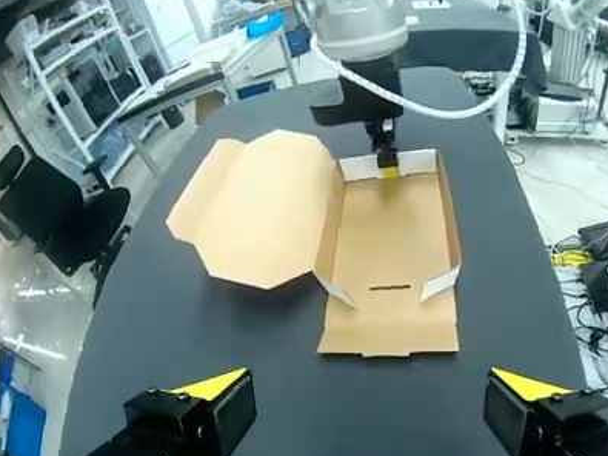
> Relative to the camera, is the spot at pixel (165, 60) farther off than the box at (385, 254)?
yes
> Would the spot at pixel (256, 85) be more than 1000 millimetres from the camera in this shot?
yes
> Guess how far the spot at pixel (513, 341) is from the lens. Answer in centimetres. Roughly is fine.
25 centimetres
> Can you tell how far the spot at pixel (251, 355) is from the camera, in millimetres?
340 millimetres
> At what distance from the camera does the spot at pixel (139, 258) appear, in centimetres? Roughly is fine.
54 centimetres
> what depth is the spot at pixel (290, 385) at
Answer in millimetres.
302 millimetres
